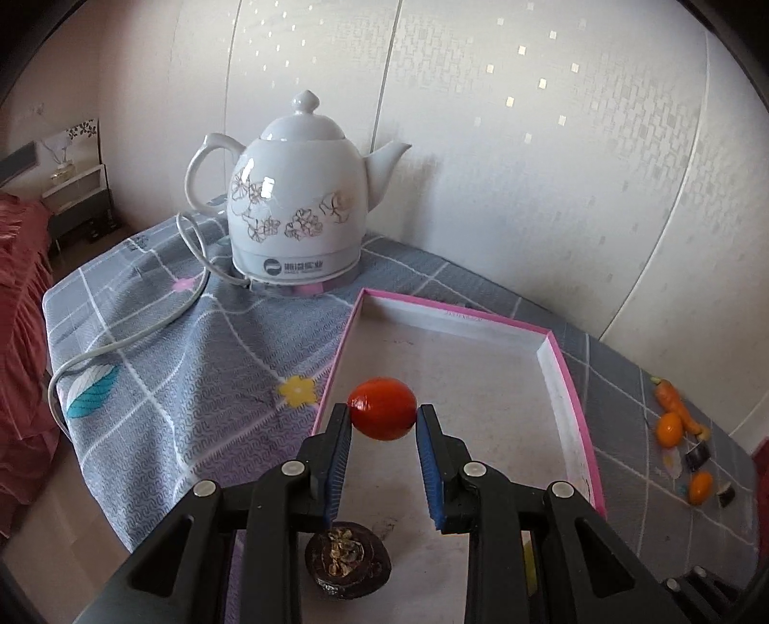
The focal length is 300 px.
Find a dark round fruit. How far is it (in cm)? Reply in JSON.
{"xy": [348, 562], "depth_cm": 10.9}
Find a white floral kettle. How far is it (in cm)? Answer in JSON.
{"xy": [303, 191], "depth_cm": 22.4}
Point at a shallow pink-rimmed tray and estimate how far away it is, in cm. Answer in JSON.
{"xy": [495, 378], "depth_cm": 24.3}
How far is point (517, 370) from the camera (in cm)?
25.4
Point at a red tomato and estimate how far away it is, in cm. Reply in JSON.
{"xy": [383, 406], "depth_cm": 11.9}
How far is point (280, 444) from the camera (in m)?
0.171
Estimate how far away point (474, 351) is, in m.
0.263
